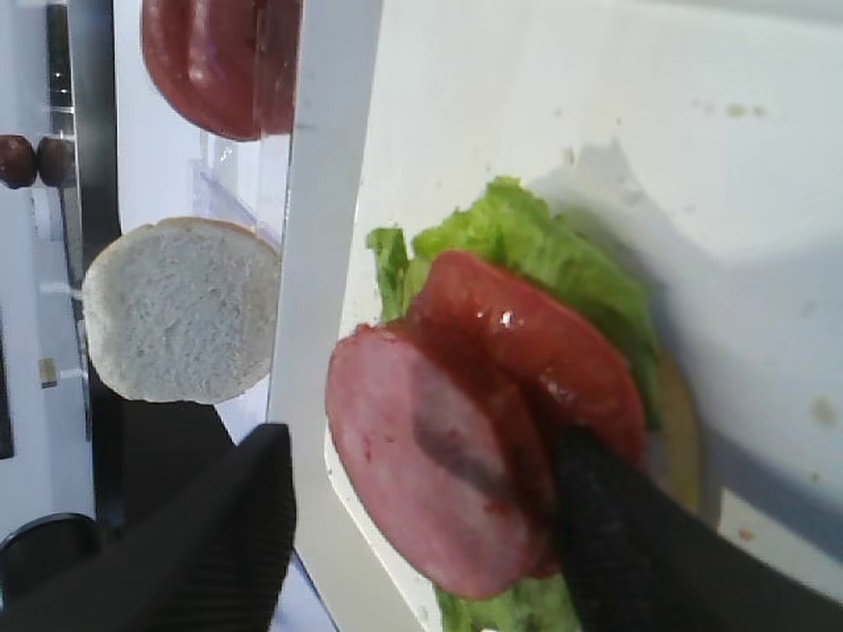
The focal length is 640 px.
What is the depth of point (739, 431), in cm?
12.4
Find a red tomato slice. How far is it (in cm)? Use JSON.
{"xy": [563, 362], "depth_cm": 11.9}
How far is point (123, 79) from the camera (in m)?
0.578
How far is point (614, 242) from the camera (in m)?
0.143
